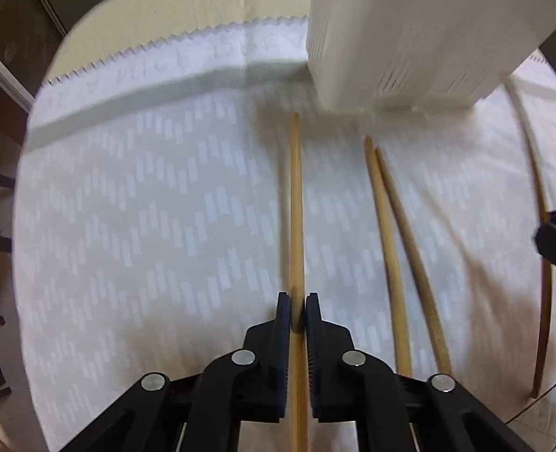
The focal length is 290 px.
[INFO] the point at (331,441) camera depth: 12.6 cm
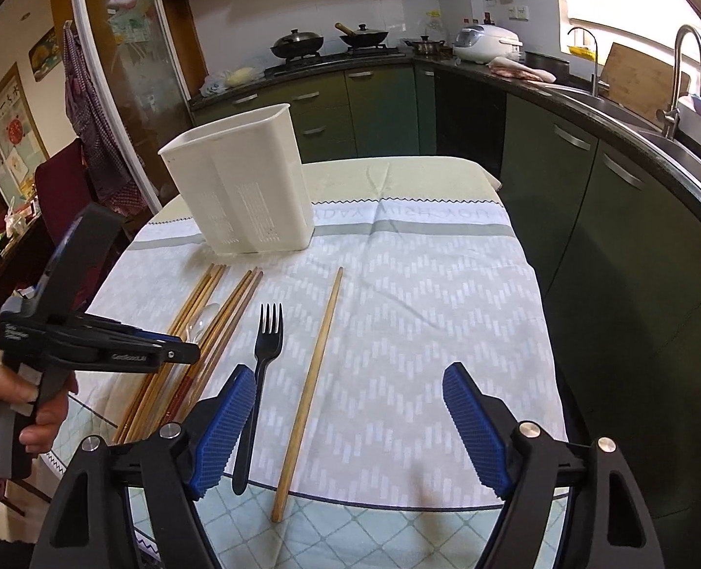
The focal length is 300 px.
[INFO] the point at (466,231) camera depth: 32.4 cm
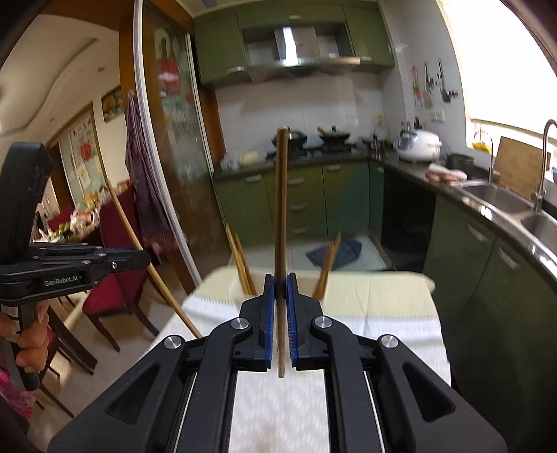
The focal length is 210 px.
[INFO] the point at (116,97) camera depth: 170.6 cm
